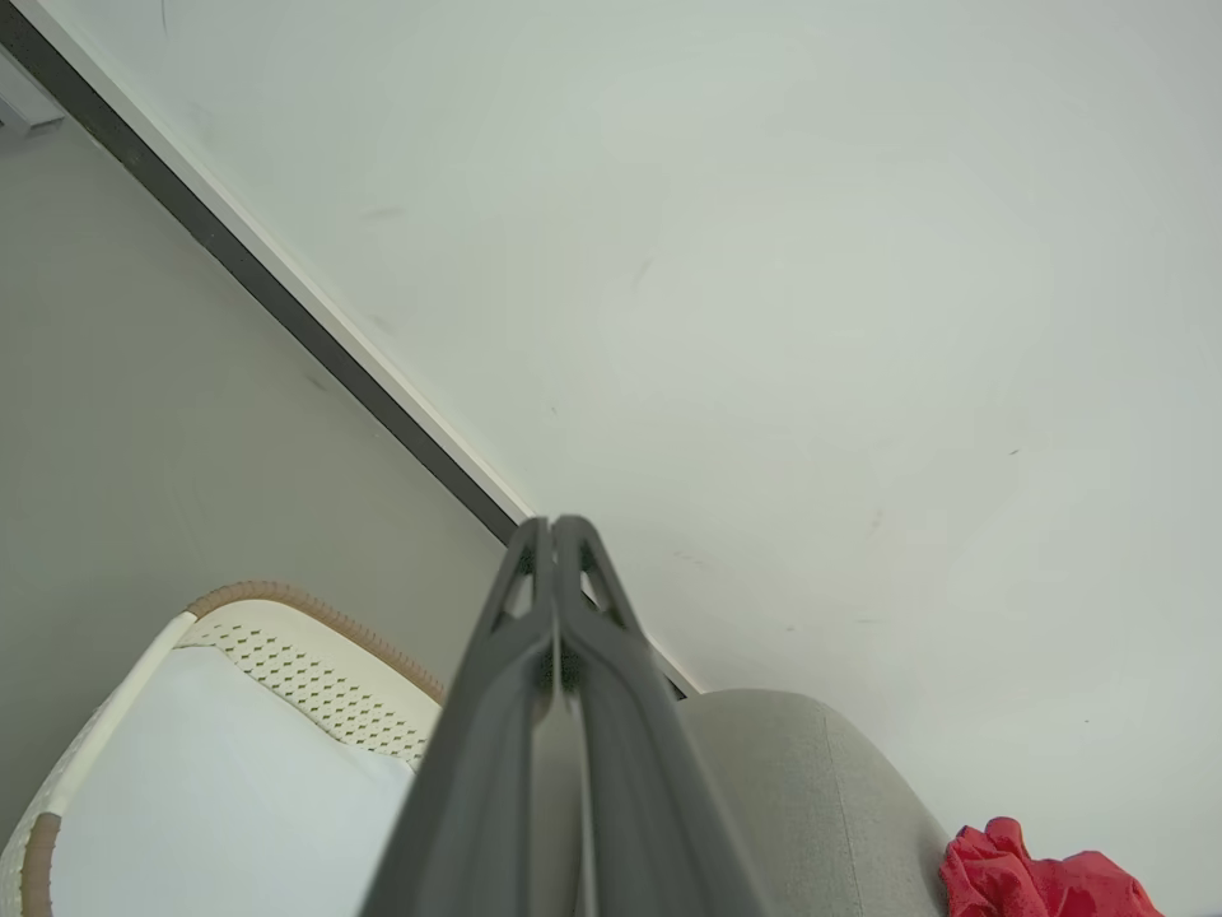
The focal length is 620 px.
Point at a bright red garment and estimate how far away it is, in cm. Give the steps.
Pixel: (1006, 883)
Endpoints: (941, 867), (1116, 867)
Size in the image = 1116 - 941 = 175 px
Real size: about 14.4 cm
Depth = focal length * real size / size in the image = 620 * 14.4 / 175 = 51.0 cm
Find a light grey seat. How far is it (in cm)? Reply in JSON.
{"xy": [842, 838], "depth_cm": 53.8}
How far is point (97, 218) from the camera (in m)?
0.593
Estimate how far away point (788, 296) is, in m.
0.621
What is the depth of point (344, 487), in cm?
69.9
